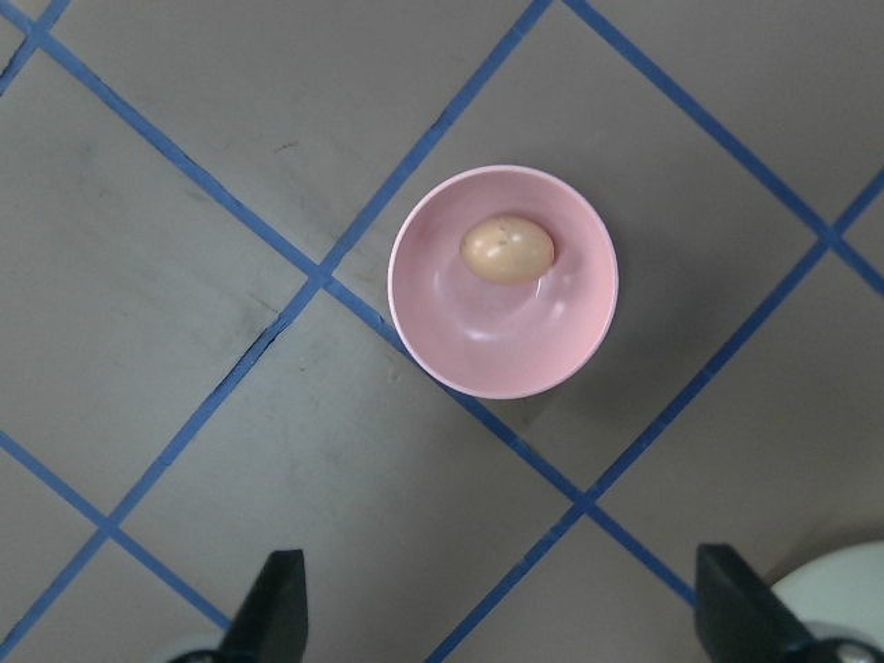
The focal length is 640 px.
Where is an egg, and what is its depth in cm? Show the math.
Location: (507, 249)
Edge pixels: (460, 250), (553, 250)
Span in pixels = 553 - 460 = 93 px
True span ≈ 5.4 cm
Depth = focal length · true span / span in pixels = 640 · 5.4 / 93 = 37.2 cm
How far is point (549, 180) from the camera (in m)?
0.352
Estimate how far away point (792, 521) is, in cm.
42.4
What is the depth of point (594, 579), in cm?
42.8
